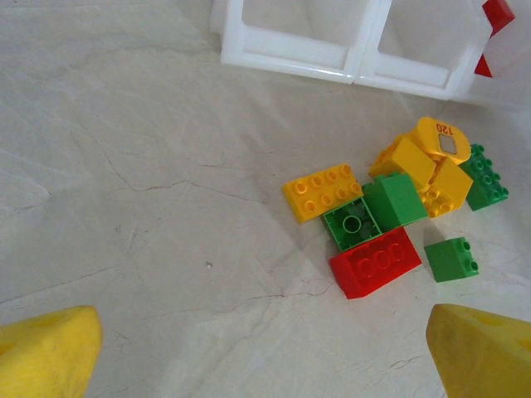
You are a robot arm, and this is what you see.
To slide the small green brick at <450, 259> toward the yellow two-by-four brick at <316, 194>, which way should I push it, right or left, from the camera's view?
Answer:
Left
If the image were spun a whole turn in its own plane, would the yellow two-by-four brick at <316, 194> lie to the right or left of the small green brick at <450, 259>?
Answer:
Left
